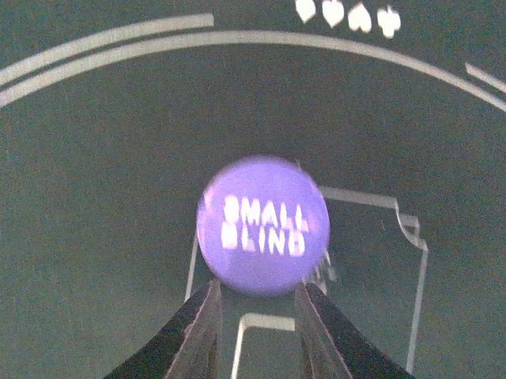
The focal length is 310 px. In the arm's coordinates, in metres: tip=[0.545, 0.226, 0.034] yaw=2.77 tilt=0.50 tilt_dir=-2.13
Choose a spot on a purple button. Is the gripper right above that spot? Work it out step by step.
Purple button: pixel (264, 228)
Spot straight below the gripper: (254, 285)
Gap right in the image ≈ 0.003 m
Gap up in the image ≈ 0.020 m
Image right, in the arm's axes = (cos(yaw), sin(yaw)) = (cos(2.77), sin(2.77)) = (-0.932, 0.363)
Image up, in the arm's axes = (-sin(yaw), cos(yaw)) = (-0.363, -0.932)
Move = gap right × image right + gap up × image up = 0.003 × (-0.932, 0.363) + 0.020 × (-0.363, -0.932) = (-0.010, -0.018) m
Target = tip + move = (0.545, 0.226) + (-0.010, -0.018) = (0.535, 0.208) m
Distance to move = √((-0.010)² + (-0.018)²) = 0.021 m
Lined up (within 0.02 m)? 0.021 ≥ 0.02, so no
